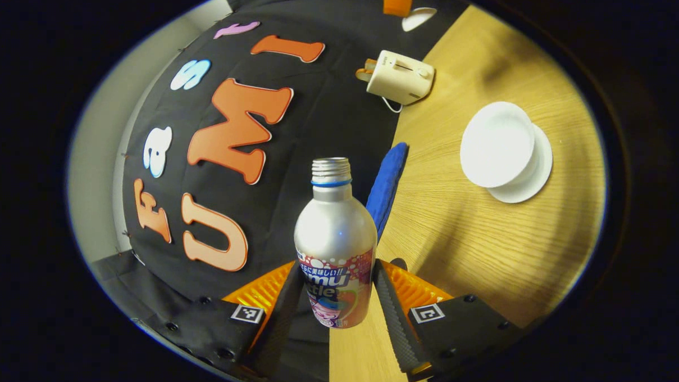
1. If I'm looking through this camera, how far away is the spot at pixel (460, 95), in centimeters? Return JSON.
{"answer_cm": 21.0}
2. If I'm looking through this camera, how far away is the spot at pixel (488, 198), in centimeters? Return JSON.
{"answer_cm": 12.9}
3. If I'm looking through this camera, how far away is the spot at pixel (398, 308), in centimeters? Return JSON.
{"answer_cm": 7.0}
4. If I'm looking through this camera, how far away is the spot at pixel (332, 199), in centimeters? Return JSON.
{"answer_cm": 10.6}
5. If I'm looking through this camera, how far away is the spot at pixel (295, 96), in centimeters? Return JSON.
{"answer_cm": 52.7}
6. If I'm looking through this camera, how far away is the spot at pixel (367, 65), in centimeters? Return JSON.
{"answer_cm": 39.5}
